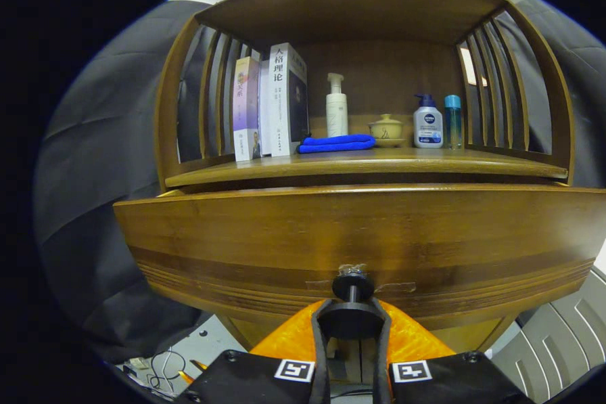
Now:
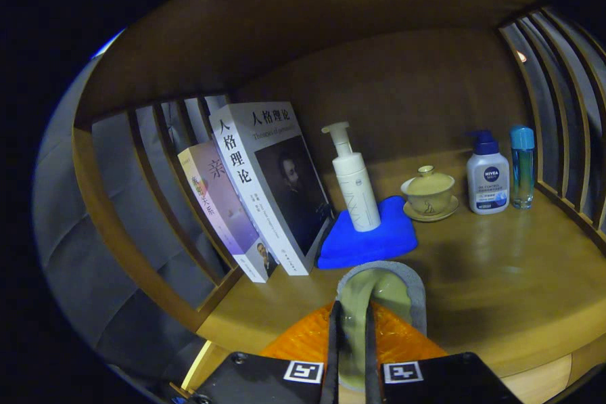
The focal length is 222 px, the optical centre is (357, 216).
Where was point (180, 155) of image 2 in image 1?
[239, 60]
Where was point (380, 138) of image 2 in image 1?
[357, 100]
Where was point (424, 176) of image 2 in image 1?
[384, 119]
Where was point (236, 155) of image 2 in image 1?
[279, 66]
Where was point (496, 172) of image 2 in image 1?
[432, 117]
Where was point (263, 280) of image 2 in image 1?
[246, 158]
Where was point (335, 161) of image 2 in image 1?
[328, 95]
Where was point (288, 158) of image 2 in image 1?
[299, 87]
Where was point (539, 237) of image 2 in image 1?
[465, 152]
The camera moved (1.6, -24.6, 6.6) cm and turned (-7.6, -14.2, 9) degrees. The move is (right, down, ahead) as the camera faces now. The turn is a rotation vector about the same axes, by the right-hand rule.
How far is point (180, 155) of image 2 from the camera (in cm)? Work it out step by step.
In image 1: (239, 60)
Lens distortion: too large to triangulate
Depth: about 20.2 cm
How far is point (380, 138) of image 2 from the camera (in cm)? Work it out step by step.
In image 1: (357, 100)
Lens distortion: too large to triangulate
Depth: about 35.6 cm
